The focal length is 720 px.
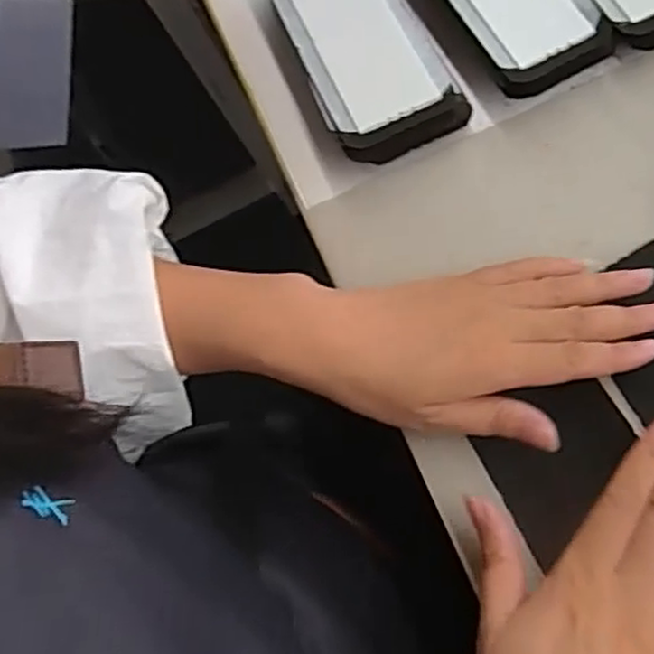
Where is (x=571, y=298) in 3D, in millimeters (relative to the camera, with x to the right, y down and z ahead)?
(124, -14, 347)

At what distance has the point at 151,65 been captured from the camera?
861 mm

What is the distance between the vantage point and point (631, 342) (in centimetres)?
33.7

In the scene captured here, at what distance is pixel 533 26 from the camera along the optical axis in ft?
1.285

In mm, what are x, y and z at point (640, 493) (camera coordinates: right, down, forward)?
(137, 72, 304)

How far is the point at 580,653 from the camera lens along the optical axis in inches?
11.18

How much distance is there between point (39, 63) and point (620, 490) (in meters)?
0.702

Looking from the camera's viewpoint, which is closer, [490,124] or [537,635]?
[537,635]

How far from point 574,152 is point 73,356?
0.918 ft

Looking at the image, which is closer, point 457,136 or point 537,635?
point 537,635

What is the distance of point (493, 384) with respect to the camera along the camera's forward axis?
13.23 inches

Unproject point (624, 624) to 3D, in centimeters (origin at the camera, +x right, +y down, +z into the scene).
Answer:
(11.9, 11.6, 28.6)

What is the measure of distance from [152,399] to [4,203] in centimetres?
11.9

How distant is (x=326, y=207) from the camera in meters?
0.418

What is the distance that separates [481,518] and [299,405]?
247 millimetres

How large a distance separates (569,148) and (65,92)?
58.8 cm

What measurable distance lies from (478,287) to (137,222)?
0.169 metres

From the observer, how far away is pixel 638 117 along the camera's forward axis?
39.3cm

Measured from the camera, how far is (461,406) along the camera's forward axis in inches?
13.39

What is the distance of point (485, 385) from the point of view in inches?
13.20
